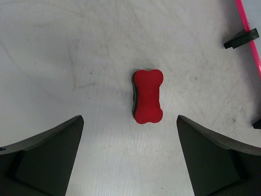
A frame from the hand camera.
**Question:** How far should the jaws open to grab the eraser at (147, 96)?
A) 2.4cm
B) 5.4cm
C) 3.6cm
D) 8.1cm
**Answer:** C

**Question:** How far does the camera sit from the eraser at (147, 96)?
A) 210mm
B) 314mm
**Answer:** A

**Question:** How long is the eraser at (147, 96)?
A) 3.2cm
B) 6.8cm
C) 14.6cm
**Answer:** B

